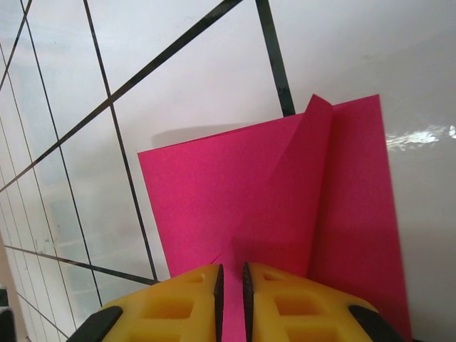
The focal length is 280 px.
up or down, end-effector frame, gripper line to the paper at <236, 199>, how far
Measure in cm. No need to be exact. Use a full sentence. The up/down move of the end effector in its own frame that lines it up with the paper at <236, 199> is 2cm up.
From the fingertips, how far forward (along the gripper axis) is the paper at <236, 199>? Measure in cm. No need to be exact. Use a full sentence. The approach-axis offset between the TCP and the paper at <236, 199> is 1cm.
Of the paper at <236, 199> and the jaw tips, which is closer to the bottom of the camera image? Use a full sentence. The jaw tips are nearer the bottom of the camera image than the paper at <236, 199>.
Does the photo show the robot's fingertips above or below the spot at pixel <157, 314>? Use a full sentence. The robot's fingertips appear above the spot at pixel <157, 314> in the photo.
